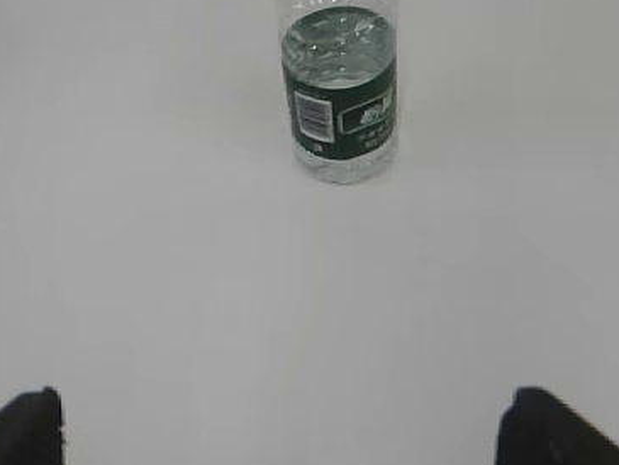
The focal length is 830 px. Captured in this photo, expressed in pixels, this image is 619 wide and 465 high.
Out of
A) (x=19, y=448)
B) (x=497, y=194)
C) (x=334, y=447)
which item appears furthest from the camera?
(x=497, y=194)

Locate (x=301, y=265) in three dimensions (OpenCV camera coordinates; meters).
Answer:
(-0.004, 0.017, 0.435)

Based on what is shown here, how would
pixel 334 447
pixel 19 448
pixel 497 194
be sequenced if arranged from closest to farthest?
pixel 19 448 → pixel 334 447 → pixel 497 194

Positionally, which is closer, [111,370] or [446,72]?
[111,370]

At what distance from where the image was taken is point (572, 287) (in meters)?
0.418

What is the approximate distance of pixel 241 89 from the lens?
20.35 inches

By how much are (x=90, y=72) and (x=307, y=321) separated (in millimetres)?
235

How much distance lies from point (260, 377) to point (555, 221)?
0.176 m

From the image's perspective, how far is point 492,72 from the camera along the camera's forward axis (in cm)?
51.3

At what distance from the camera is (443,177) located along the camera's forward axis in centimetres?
46.5

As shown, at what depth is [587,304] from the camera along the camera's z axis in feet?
1.350

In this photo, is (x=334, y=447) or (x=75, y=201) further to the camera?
(x=75, y=201)

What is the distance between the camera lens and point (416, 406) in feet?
1.259

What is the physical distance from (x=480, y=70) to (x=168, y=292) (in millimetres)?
236

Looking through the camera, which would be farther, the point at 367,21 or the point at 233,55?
the point at 233,55

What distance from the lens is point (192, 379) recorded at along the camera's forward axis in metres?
0.398

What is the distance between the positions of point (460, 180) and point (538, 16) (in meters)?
0.148

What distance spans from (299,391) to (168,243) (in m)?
0.114

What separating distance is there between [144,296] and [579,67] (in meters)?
0.293

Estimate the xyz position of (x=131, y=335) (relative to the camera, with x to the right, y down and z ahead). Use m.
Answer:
(-0.089, 0.052, 0.414)

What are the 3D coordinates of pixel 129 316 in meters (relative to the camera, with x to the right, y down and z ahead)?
(-0.092, 0.043, 0.421)

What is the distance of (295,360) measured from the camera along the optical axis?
0.401 metres

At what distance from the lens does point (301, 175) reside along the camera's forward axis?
0.473 meters
